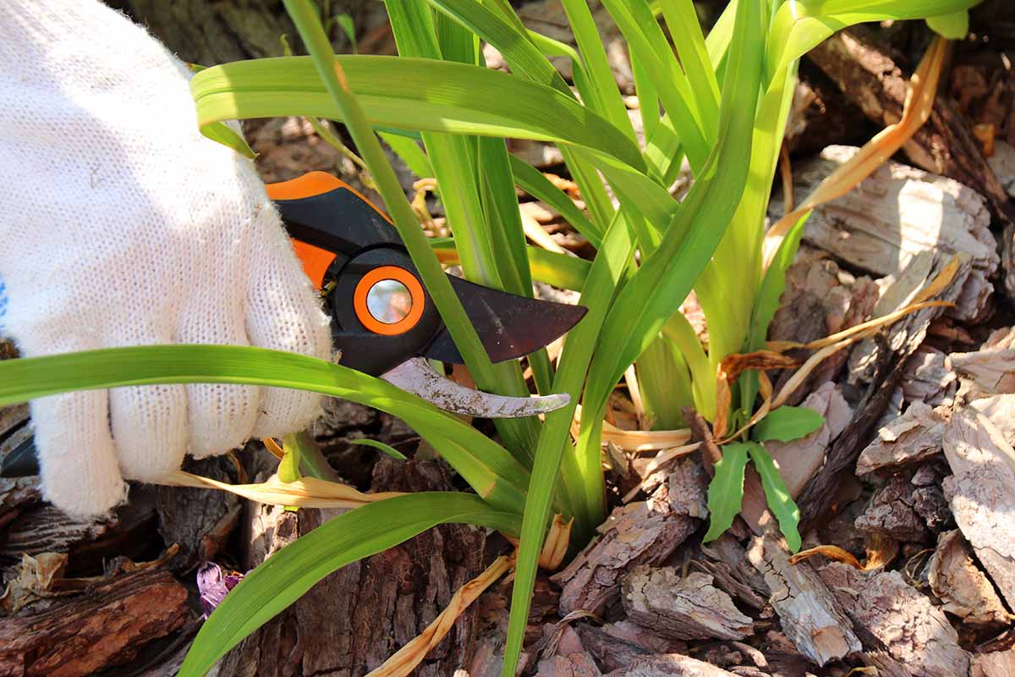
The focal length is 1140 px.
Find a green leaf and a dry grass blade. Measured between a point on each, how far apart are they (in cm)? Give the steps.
Green leaf: at (410, 101), depth ≈ 32.0 cm
Dry grass blade: at (285, 490), depth ≈ 40.6 cm
Difference across the image ≈ 13.1 cm
Depth difference = 40.6 - 32.0 = 8.6 cm
Straight-line distance = sqrt(difference across the image^2 + depth difference^2) = sqrt(13.1^2 + 8.6^2) = 15.7 cm
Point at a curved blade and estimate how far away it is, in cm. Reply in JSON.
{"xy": [463, 396], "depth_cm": 36.6}
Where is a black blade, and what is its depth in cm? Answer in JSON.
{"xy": [504, 323], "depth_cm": 36.6}
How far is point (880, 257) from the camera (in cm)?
51.9
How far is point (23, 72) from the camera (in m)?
0.355
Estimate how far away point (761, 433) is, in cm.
45.1
